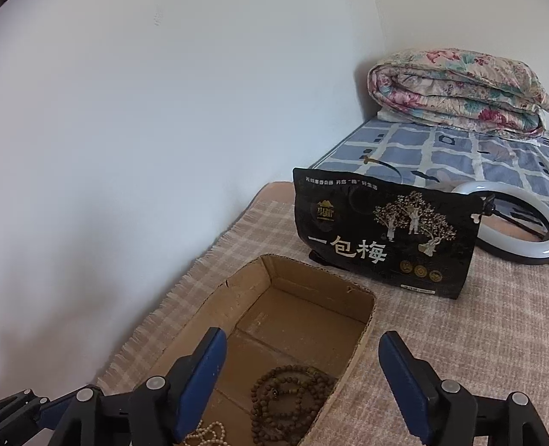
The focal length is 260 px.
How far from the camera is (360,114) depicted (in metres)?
0.975

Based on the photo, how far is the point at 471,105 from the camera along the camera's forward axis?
2.293 feet

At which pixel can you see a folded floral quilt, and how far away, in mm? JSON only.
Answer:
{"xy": [460, 88], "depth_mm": 690}

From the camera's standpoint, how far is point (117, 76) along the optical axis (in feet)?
0.975

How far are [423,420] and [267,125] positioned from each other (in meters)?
0.602

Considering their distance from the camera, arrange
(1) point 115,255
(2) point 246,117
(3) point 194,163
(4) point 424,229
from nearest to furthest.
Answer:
(4) point 424,229 < (1) point 115,255 < (3) point 194,163 < (2) point 246,117

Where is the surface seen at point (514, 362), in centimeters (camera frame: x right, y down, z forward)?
(26.8, 14.5, 17.0)

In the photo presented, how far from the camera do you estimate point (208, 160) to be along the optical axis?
475 millimetres

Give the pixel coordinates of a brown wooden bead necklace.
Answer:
(284, 409)

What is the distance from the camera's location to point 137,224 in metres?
0.381

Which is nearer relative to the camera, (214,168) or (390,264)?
(390,264)

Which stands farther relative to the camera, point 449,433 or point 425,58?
point 425,58

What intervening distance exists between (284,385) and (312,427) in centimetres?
8.7

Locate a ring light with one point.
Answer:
(516, 225)

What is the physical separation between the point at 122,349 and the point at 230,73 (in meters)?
0.533

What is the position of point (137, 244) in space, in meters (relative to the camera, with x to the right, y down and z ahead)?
(-0.222, 0.028, 0.385)

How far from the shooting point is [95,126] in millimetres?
295

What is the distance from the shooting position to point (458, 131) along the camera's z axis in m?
0.764

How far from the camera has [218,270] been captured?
43.4cm

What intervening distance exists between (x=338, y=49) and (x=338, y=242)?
0.780 metres

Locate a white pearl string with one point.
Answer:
(209, 437)

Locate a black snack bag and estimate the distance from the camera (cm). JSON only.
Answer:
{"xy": [388, 233], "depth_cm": 29.4}
